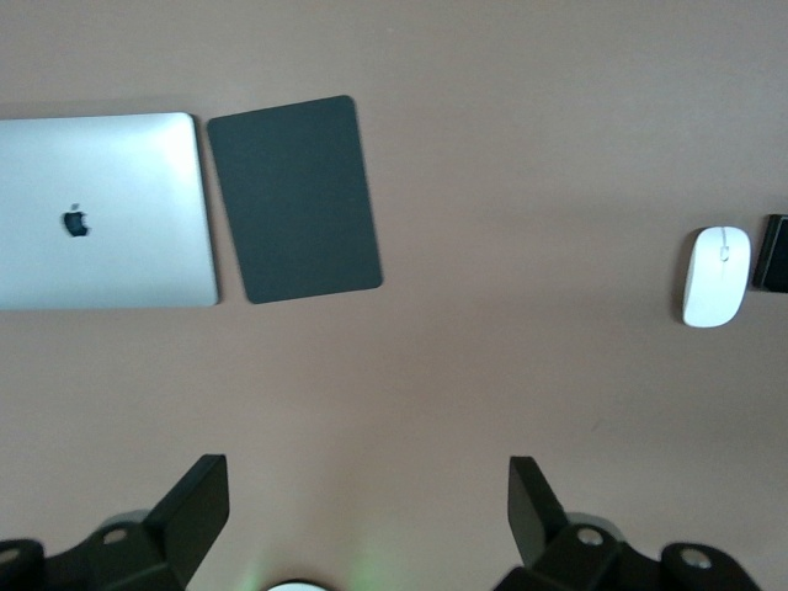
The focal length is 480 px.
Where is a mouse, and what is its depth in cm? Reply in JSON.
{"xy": [718, 271], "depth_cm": 50.5}
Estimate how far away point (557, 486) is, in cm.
61.1
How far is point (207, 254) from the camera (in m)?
0.537
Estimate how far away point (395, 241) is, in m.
0.532
